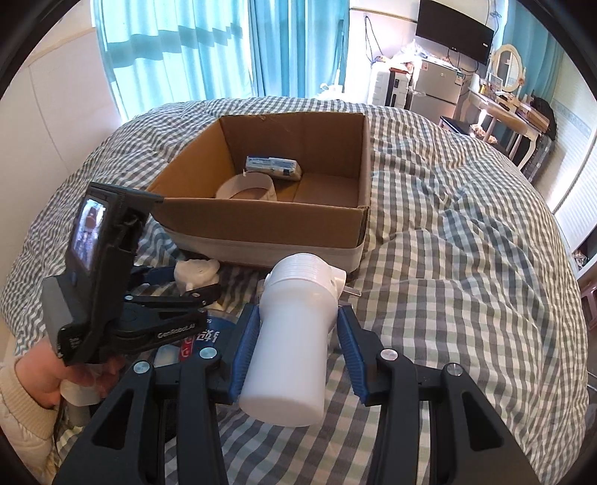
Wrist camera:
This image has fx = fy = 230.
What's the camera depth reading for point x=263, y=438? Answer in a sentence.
The camera depth at point x=263, y=438 is 124 mm.
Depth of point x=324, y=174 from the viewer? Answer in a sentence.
The depth of point x=324, y=174 is 343 mm.
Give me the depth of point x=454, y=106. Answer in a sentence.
The camera is separated from point x=454, y=106 by 1265 mm.
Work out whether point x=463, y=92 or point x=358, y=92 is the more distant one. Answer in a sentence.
Seen from the camera, of point x=463, y=92 and point x=358, y=92 the further one is point x=358, y=92.
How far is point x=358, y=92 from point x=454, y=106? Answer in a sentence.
The segment joining point x=358, y=92 and point x=454, y=106 has a length of 909 mm.
